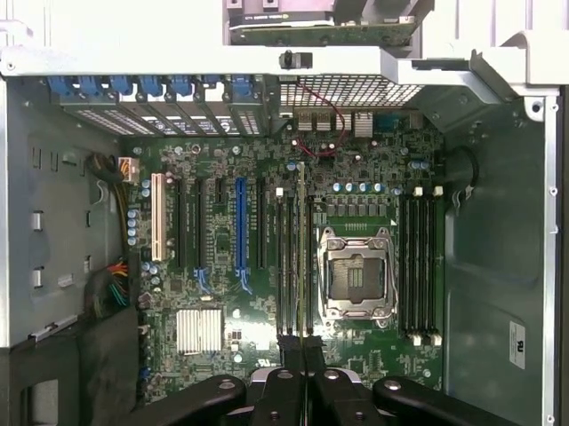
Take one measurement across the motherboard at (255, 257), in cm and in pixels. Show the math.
True size ≈ 30.4 cm
Endpoints: (141, 263), (442, 249)
Size in pixels = √((442 - 141)² + (263 - 249)²) = 301 px
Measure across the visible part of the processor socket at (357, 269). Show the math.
True size ≈ 8.2 cm
Endpoints: (357, 237), (357, 319)
Size in pixels = 319 - 237 = 82 px
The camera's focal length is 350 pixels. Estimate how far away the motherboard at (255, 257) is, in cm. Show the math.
Depth = focal length · true size / size in pixels = 350 · 30.4 / 301 = 35.3 cm
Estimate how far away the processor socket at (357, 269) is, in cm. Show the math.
Depth = focal length · true size / size in pixels = 350 · 8.2 / 82 = 35.0 cm
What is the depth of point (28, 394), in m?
0.22
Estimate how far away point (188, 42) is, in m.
0.37
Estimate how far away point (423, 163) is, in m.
0.35
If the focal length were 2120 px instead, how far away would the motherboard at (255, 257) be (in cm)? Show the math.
Depth = focal length · true size / size in pixels = 2120 · 30.4 / 301 = 214.1 cm
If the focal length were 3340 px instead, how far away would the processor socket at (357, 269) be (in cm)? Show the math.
Depth = focal length · true size / size in pixels = 3340 · 8.2 / 82 = 334.0 cm
